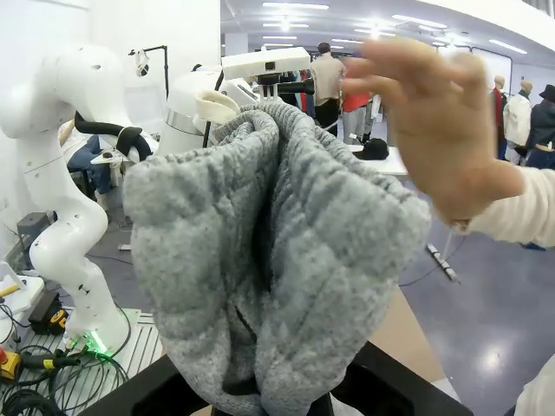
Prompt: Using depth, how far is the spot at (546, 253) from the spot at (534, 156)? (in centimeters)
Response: approximately 97.6 centimeters

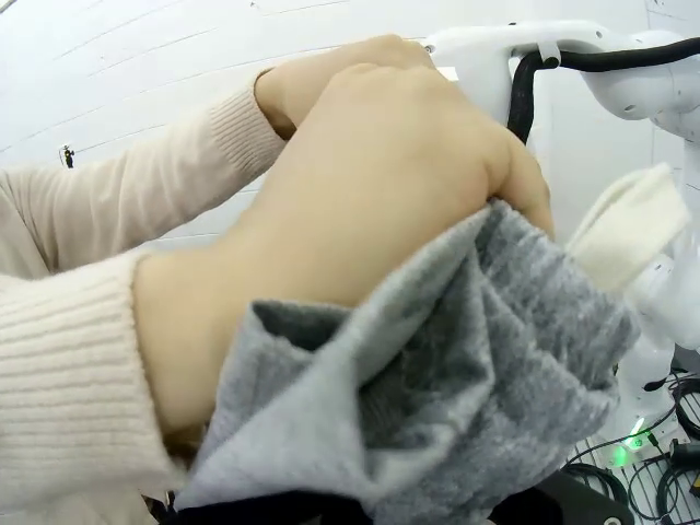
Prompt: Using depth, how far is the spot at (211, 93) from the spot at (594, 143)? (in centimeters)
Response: approximately 166.1 centimeters

